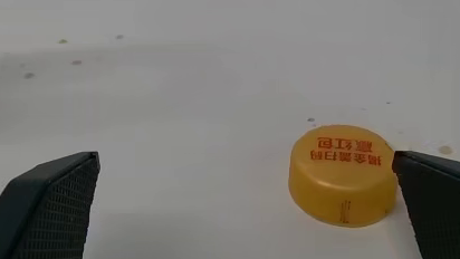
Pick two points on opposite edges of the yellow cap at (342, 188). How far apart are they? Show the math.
True span ≈ 3.2 cm
Edges: (342, 125), (342, 226)
Apparent span = 226 − 125 = 101 px
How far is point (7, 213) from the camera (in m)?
0.068
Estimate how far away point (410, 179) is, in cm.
9.5
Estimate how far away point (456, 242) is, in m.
0.078
